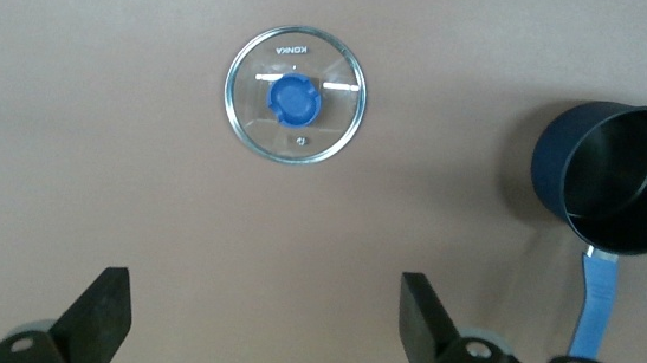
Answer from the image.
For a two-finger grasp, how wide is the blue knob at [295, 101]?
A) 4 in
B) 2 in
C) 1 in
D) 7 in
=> B
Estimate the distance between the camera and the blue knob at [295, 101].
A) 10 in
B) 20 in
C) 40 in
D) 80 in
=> B
